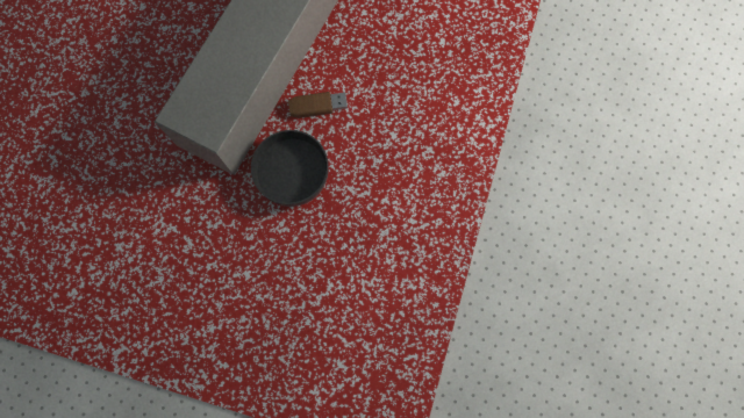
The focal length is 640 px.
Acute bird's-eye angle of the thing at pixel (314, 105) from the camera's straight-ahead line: 83 deg
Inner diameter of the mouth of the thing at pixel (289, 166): 5.5 centimeters
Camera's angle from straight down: 13 deg
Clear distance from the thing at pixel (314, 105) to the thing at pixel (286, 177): 1.6 centimeters
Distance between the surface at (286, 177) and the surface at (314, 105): 6.0 centimeters
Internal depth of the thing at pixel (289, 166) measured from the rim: 1.3 centimeters
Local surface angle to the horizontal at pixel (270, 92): 90 deg
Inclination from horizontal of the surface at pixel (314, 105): 2 deg
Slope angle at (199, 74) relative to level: 0 deg
